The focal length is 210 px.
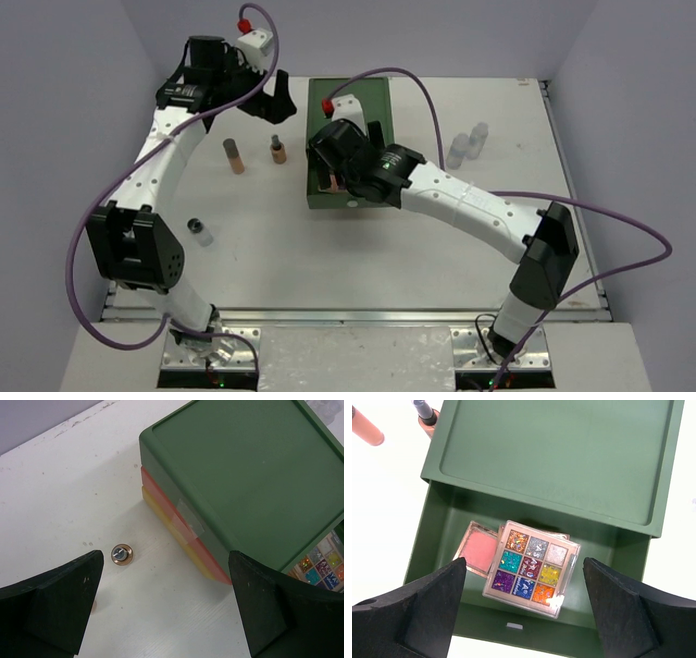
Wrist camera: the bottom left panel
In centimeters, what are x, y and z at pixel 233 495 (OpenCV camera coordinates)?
(6.0, -3.6, 21.0)

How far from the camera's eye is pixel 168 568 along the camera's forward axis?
40.7 centimetres

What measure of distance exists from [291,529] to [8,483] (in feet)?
1.570

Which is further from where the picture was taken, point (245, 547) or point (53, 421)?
point (53, 421)

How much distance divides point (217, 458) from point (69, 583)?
0.177 meters

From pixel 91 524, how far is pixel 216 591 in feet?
0.901

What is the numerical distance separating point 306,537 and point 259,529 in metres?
0.053

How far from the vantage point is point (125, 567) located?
1.304 feet

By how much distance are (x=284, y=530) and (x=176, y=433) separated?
148 millimetres

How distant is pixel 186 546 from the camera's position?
0.364 meters

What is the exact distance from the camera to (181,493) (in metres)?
0.208

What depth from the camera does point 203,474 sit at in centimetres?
20.9

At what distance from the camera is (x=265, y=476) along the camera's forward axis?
0.219m

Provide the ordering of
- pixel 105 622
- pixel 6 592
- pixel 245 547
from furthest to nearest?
pixel 105 622 → pixel 245 547 → pixel 6 592

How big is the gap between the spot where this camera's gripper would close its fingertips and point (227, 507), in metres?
0.092

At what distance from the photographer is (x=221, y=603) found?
409mm

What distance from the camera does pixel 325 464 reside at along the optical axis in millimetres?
230

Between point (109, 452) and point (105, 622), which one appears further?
point (109, 452)

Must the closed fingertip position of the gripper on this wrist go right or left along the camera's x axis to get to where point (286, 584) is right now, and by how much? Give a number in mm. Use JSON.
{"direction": "right", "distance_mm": 51}

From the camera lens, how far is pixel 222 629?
1.319 ft

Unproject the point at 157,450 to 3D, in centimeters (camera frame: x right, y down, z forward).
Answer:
(-1.6, -7.9, 20.4)

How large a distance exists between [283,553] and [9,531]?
447 mm

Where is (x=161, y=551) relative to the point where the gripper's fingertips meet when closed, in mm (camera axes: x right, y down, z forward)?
(-17, 22, 261)

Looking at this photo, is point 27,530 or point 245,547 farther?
point 27,530

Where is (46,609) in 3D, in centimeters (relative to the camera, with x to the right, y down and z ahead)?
(-5.2, 3.2, 8.5)

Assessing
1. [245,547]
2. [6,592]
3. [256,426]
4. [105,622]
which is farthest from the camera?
[105,622]

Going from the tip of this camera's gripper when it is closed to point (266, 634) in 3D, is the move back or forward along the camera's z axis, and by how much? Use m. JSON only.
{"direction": "back", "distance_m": 0.058}
